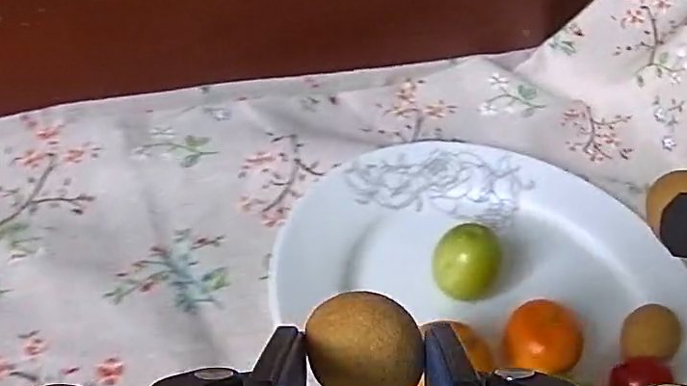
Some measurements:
Q1. To centre the green fruit at (465, 260) in the photo, should the camera be panned right or left?
A1. Right.

Q2. Which side of the white plate at (572, 218) would you tap to send it away from the middle of the picture, left or right?
A2. Left.

